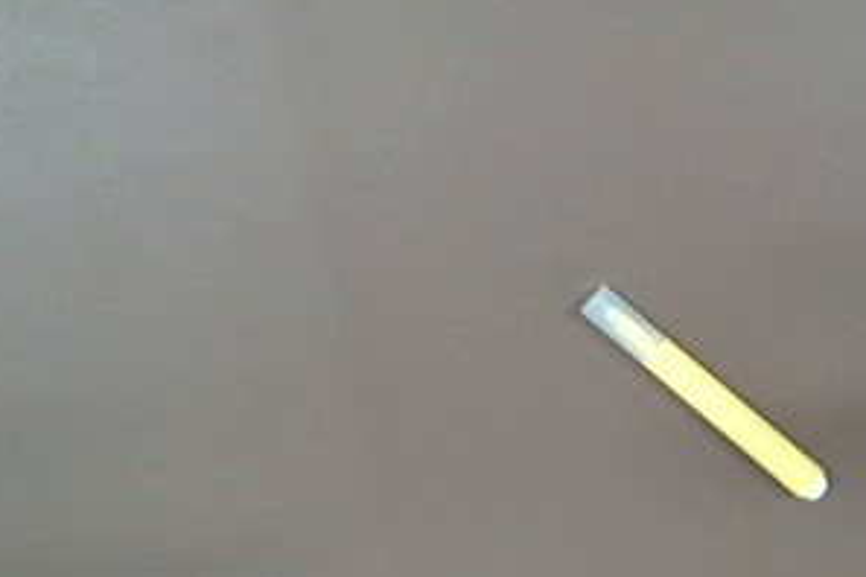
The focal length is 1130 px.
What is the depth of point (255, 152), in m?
0.477
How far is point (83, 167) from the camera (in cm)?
47.9
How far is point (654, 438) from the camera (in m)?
0.500
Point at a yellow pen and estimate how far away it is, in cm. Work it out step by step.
Pixel: (768, 447)
Endpoints: (593, 297), (823, 494)
Span in the image = sqrt((823 - 593)^2 + (494 - 297)^2) = 303 px
True span ≈ 13.5 cm
Depth = focal length * true span / span in the image = 1130 * 13.5 / 303 = 50.3 cm
